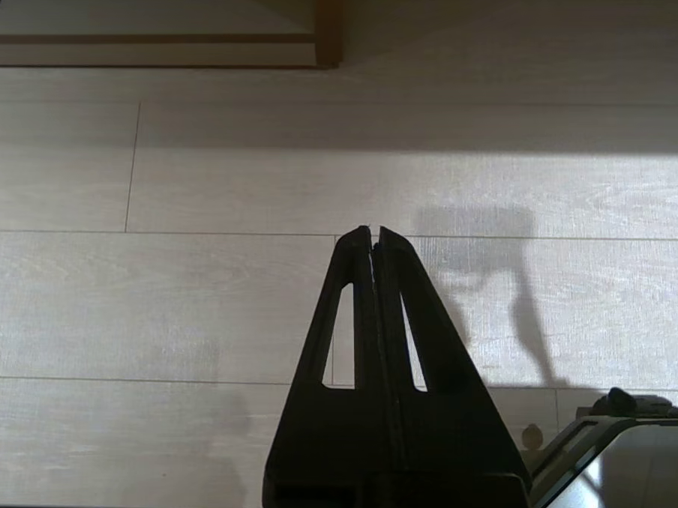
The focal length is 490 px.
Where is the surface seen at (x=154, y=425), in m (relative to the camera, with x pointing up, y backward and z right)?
(-0.221, -0.613, -0.237)

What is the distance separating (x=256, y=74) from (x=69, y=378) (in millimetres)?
495

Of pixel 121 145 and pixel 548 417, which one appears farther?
pixel 121 145

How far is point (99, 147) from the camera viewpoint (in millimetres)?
694

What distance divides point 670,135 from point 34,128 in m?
0.907

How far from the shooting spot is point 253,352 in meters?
0.633

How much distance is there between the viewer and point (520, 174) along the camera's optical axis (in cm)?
68.2

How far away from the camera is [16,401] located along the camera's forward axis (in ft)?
2.033

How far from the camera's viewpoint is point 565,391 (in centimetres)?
62.1

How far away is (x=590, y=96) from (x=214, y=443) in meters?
0.702

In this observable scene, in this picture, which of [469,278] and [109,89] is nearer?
[469,278]

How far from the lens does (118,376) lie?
0.626 meters

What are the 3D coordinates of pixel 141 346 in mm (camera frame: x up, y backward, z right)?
(-122, -635, -262)

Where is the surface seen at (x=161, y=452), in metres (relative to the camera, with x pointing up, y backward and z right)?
(-0.252, -0.605, -0.225)

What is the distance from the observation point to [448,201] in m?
0.675

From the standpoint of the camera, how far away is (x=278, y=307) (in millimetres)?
645

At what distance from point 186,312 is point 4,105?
42.0cm

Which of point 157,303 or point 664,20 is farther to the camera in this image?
point 664,20

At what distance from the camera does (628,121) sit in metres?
0.696

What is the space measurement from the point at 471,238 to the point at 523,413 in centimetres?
23.4

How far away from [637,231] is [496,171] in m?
0.203
